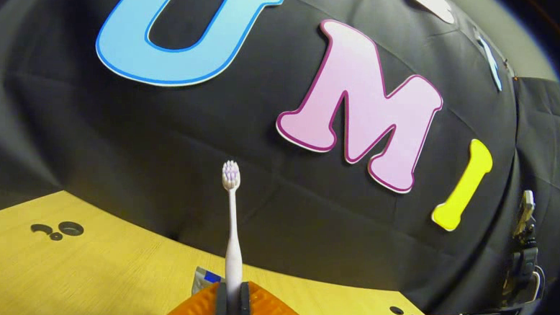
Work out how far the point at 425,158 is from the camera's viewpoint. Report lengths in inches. 18.1
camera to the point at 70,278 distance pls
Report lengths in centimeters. 17.5
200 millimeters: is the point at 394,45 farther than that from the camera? yes
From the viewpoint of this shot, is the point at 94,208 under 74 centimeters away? yes
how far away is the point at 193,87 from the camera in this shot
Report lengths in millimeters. 346
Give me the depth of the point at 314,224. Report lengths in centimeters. 45.0
